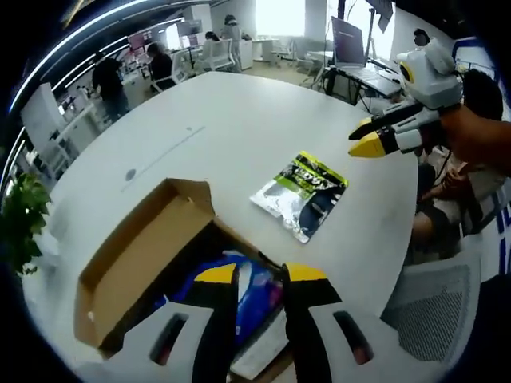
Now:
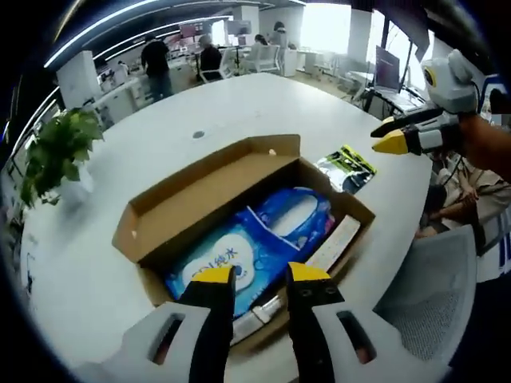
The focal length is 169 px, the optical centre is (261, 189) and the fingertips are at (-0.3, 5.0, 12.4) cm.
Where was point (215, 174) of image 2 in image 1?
[146, 231]
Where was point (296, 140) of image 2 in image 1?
[206, 190]
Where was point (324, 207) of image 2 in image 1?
[263, 280]
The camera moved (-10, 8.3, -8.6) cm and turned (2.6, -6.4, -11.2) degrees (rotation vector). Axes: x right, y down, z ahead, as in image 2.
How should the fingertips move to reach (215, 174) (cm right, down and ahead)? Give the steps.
Match in image 1: (146, 231)
Lens distortion: too large to triangulate
Depth by eye: about 33.5 cm
Right of the camera: about -9.5 cm
Down from the camera: about -3.2 cm
From the fingertips = (right, down, depth) - fingertips = (-9.5, -3.2, 33.5) - (-0.3, 5.0, 12.4) = (-9.2, -8.2, 21.1) cm
Between the fingers? no
